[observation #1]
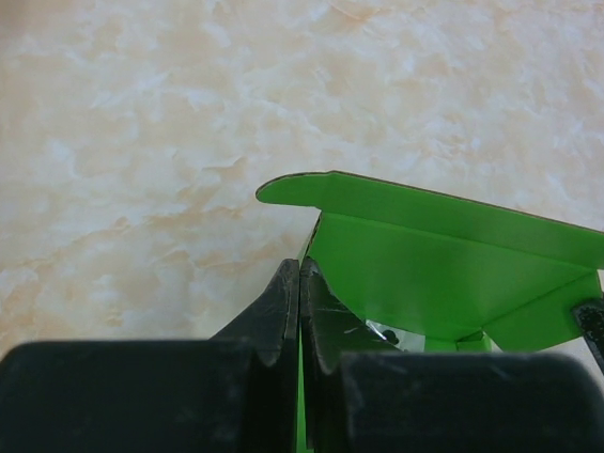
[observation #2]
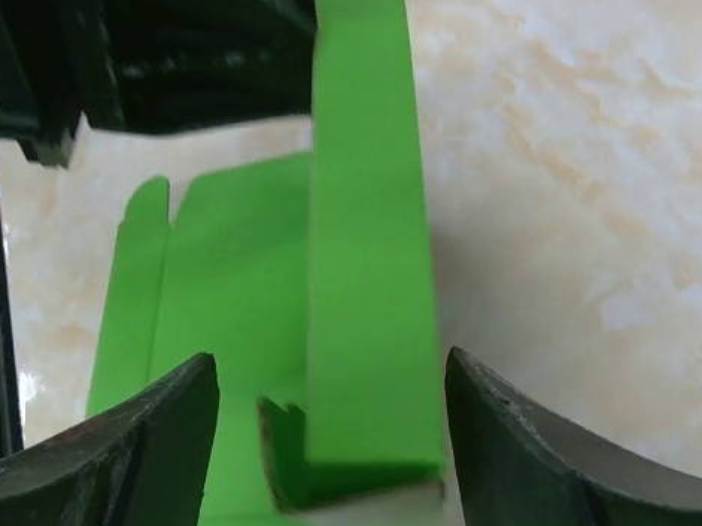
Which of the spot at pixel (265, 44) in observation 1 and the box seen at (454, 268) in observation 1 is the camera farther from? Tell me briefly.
Probably the spot at pixel (265, 44) in observation 1.
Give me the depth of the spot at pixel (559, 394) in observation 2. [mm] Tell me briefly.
208 mm, roughly.
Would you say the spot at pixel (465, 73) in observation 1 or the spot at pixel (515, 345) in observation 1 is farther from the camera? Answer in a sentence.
I'd go with the spot at pixel (465, 73) in observation 1.
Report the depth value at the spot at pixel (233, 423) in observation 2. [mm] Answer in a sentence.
That's 218 mm.
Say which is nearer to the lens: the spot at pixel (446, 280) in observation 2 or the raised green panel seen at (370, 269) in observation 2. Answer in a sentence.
That would be the raised green panel seen at (370, 269) in observation 2.
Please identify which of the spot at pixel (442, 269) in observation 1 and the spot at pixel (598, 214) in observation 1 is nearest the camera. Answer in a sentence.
The spot at pixel (442, 269) in observation 1 sits closer.
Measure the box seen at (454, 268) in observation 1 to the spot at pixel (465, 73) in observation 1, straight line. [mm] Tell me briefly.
Best guess: 237 mm.
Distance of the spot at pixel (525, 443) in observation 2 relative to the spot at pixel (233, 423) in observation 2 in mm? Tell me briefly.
About 151 mm apart.
